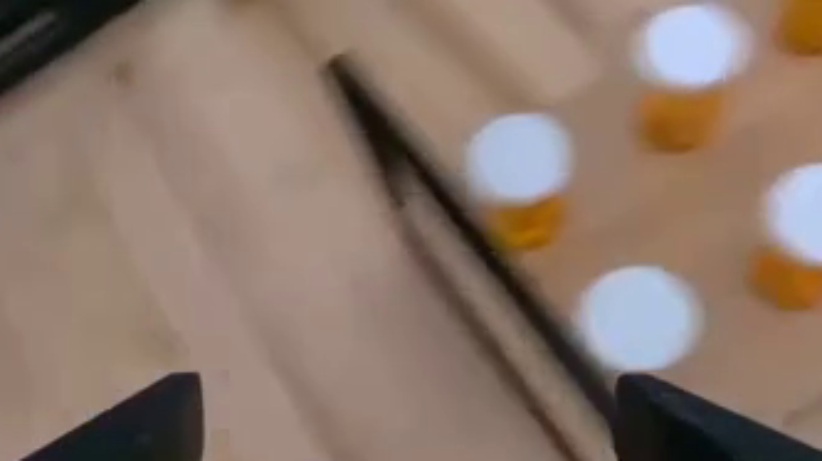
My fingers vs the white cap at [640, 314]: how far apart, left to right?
Right: 4.3 inches.
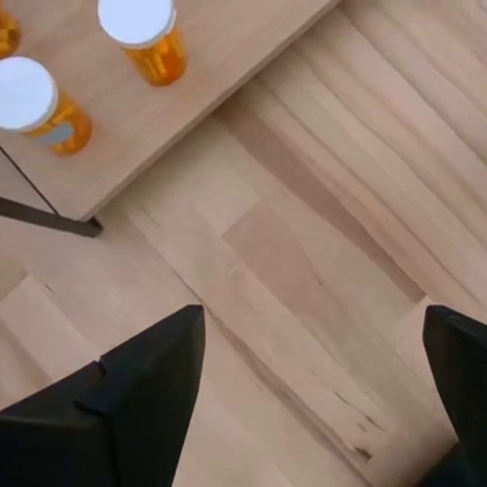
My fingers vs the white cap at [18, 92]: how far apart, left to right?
Left: 6.6 inches.
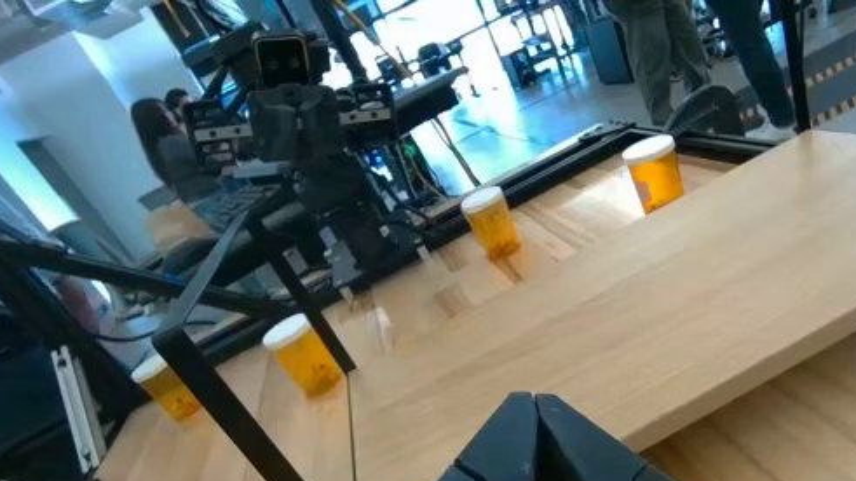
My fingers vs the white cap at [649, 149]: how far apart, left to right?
Right: 5.3 inches.
